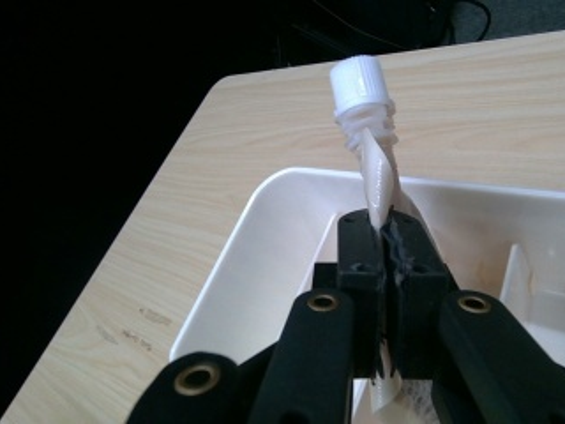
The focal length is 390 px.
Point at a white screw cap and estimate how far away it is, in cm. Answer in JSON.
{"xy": [357, 75], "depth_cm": 10.0}
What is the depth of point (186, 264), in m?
0.366
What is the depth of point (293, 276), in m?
0.245
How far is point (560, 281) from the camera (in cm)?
19.3
